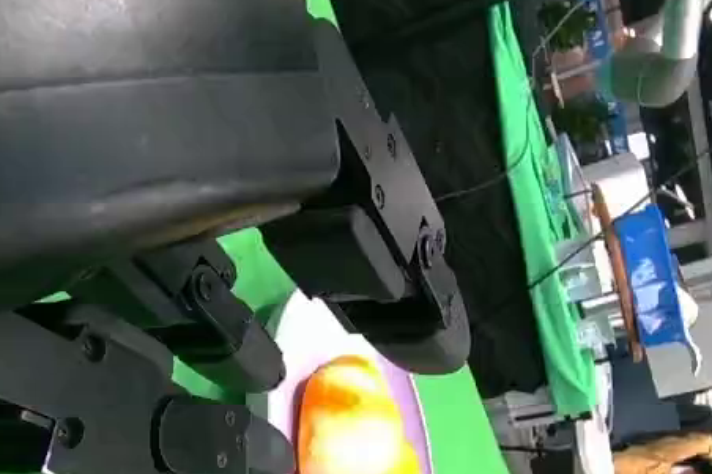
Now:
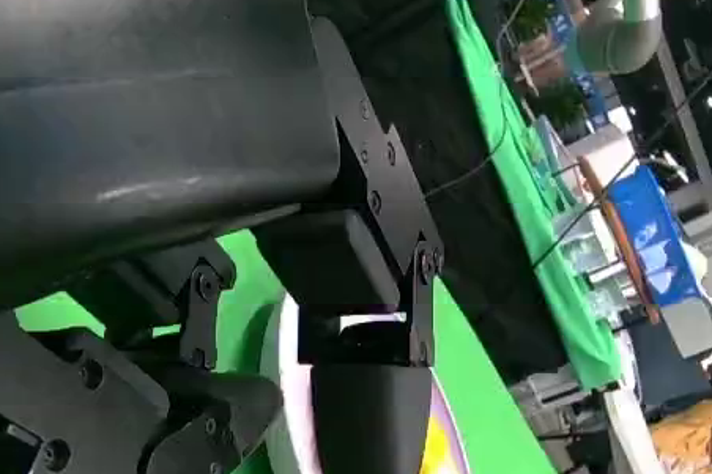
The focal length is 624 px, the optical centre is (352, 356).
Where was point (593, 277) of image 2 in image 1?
[585, 304]
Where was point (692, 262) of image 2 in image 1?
[683, 308]
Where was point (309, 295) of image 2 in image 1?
moved
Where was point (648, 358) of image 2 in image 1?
[624, 393]
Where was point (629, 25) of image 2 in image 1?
[665, 61]
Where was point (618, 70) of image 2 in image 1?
[646, 103]
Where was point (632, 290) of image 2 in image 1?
[620, 322]
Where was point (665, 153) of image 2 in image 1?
[677, 187]
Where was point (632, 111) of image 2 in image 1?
[652, 138]
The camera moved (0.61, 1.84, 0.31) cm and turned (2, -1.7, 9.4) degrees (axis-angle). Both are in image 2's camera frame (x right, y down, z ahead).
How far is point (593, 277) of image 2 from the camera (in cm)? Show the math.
Match in image 1: (585, 304)
Lens distortion: small
Without the rotation = (585, 304) rotated by (-2, 1.7, -9.4) degrees = (595, 286)
Parallax in y = 286 - 277 = 9 px, too small to triangulate
Depth ≈ 104.8 cm
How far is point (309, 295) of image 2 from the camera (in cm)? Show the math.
Match in image 1: it moved, so can't triangulate
Depth ≈ 14.9 cm
